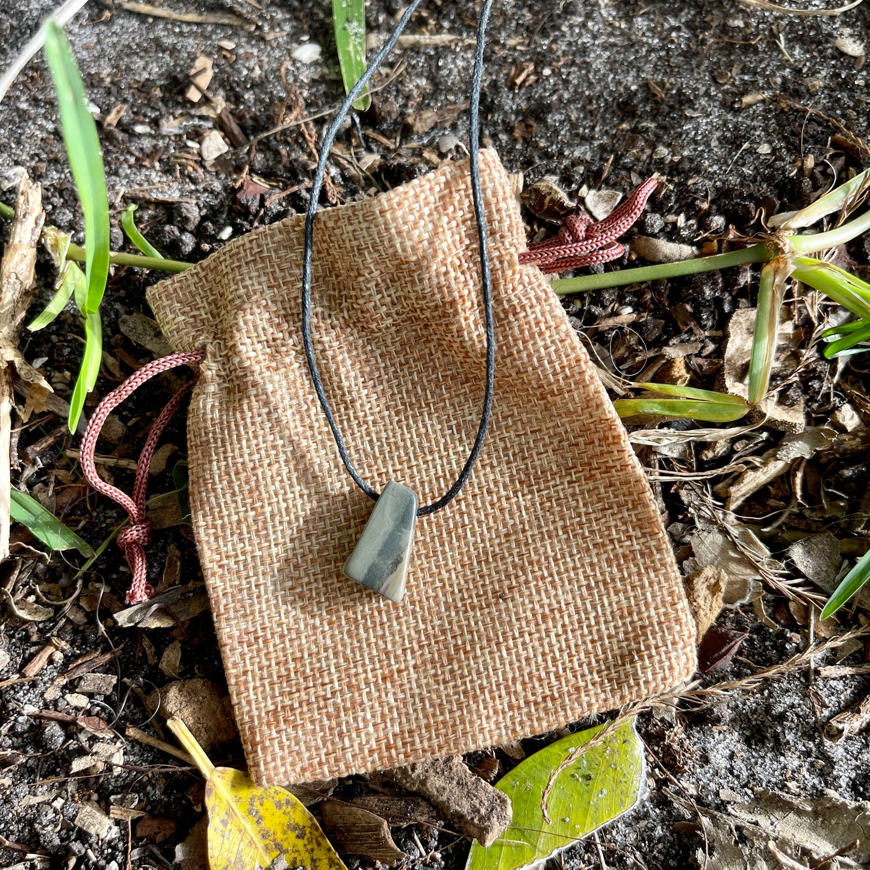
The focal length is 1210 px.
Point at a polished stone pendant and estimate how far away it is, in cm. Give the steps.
Location: (385, 543)
Endpoints: (374, 590), (400, 484)
Span in the image = sqrt((400 - 374)^2 + (590 - 484)^2) = 109 px
Actual span ≈ 2.3 cm
Distance from the camera = focal length * actual span / span in the image = 1210 * 2.3 / 109 = 25.5 cm
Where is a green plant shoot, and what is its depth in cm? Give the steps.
Location: (90, 203)
Endpoints: (55, 23), (76, 426)
Span in the image = sqrt((76 - 55)^2 + (426 - 23)^2) = 404 px
Actual span ≈ 7.7 cm
Distance from the camera = focal length * actual span / span in the image = 1210 * 7.7 / 404 = 23.1 cm
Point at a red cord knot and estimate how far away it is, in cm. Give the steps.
Location: (144, 465)
Endpoints: (128, 603), (149, 363)
Span in the image = sqrt((149 - 128)^2 + (603 - 363)^2) = 241 px
Actual span ≈ 5.4 cm
Distance from the camera = focal length * actual span / span in the image = 1210 * 5.4 / 241 = 27.1 cm
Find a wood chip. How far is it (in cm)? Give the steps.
Location: (456, 796)
Endpoints: (369, 775), (508, 824)
Span in the image = sqrt((508 - 369)^2 + (824 - 775)^2) = 147 px
Actual span ≈ 3.2 cm
Distance from the camera = focal length * actual span / span in the image = 1210 * 3.2 / 147 = 26.3 cm
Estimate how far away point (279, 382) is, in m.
0.268
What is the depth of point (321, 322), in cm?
26.9
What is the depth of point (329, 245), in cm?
26.5
